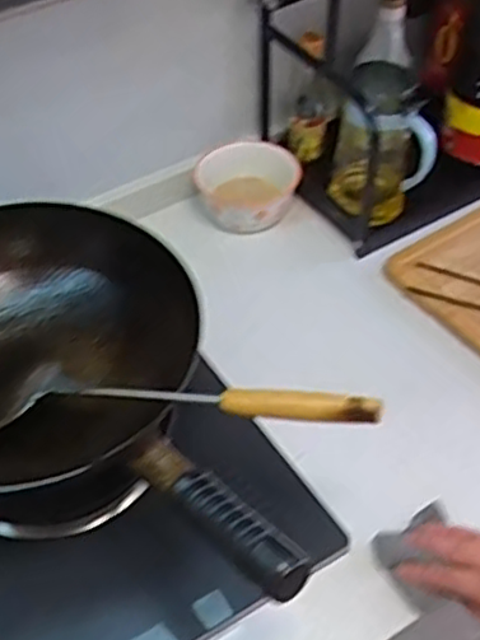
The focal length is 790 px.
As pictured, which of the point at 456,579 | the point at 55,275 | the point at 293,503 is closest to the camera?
the point at 456,579

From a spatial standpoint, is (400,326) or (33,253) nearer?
(33,253)

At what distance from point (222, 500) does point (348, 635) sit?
0.697 feet

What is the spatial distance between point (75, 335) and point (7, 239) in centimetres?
11.1

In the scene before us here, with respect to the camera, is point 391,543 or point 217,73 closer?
point 391,543

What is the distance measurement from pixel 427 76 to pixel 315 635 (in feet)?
2.409

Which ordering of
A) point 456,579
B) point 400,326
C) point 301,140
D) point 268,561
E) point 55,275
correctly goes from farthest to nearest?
point 301,140, point 400,326, point 55,275, point 456,579, point 268,561

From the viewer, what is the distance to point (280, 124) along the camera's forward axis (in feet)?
3.315

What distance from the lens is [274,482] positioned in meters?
0.713

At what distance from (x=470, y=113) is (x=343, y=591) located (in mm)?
589

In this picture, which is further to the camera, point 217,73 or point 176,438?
point 217,73

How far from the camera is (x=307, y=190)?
3.293 ft

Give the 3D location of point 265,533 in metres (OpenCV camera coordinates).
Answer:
(0.016, 0.135, 0.493)

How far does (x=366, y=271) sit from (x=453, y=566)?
372mm

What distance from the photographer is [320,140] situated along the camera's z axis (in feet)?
3.253

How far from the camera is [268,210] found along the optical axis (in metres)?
0.929

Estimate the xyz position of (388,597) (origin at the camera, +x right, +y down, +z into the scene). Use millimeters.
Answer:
(124, 232, 654)

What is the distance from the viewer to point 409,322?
34.36 inches

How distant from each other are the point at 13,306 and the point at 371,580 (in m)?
0.421

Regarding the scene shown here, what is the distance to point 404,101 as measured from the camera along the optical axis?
2.847 ft

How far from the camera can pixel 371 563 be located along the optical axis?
68.0 cm

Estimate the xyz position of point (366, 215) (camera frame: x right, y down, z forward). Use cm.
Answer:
(14.5, -12.0, 92.5)

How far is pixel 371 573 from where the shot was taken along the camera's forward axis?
0.674m
